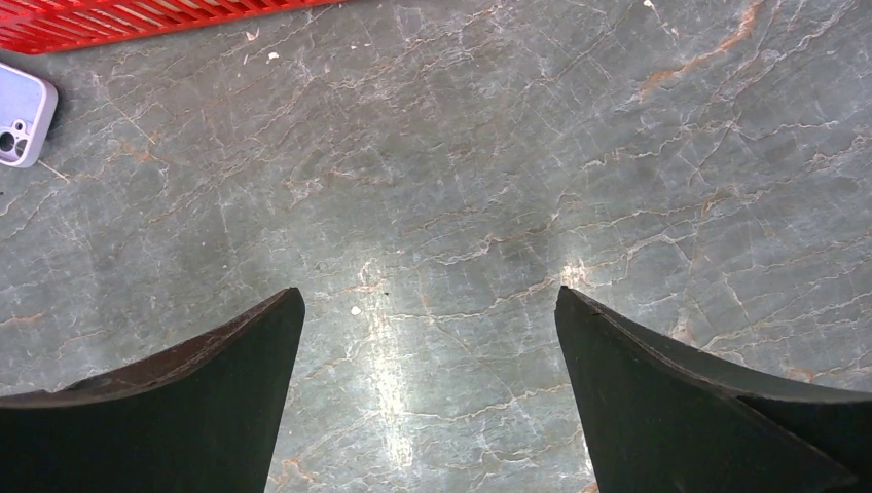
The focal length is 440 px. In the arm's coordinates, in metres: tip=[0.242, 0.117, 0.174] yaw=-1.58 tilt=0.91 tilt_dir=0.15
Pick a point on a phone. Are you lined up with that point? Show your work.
Phone: at (28, 95)
Spot straight below the gripper: (479, 273)
Gap right in the image: about -0.366 m
Gap up in the image: about 0.149 m
Image right, in the arm's axes = (cos(yaw), sin(yaw)) = (cos(-1.58), sin(-1.58)) = (-0.009, -1.000)
Image up, in the arm's axes = (-sin(yaw), cos(yaw)) = (1.000, -0.009)
Move = gap right * image right + gap up * image up = -0.366 * (-0.009, -1.000) + 0.149 * (1.000, -0.009) = (0.152, 0.365) m
Goal = tip + move = (0.242, 0.117) + (0.152, 0.365) = (0.394, 0.482) m
Distance to move = sqrt(0.152^2 + 0.365^2) = 0.395 m
Lined up (within 0.02 m)? 0.395 >= 0.02, so no
